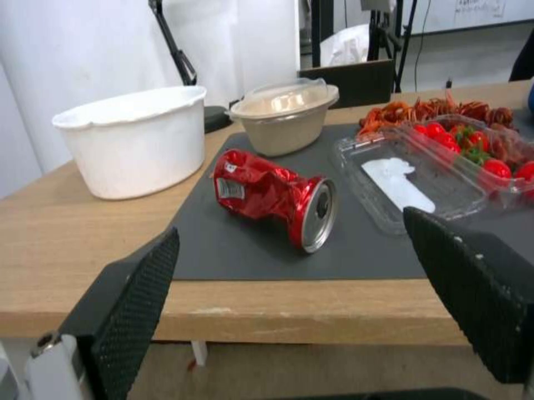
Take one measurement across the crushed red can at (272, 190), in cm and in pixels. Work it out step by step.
Actual size: about 13.2 cm
Edge pixels: (217, 161), (333, 223)
Size in the image = sqrt((333 - 217)^2 + (223 - 161)^2) = 132 px
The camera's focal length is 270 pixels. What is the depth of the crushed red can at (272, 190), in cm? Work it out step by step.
Depth = focal length * actual size / size in the image = 270 * 13.2 / 132 = 27.0 cm
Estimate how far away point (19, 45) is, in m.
0.806
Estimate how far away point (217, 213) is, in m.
0.319
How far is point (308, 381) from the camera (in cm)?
98.9
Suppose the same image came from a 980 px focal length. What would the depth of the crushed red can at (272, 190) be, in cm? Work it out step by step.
Depth = focal length * actual size / size in the image = 980 * 13.2 / 132 = 98.0 cm
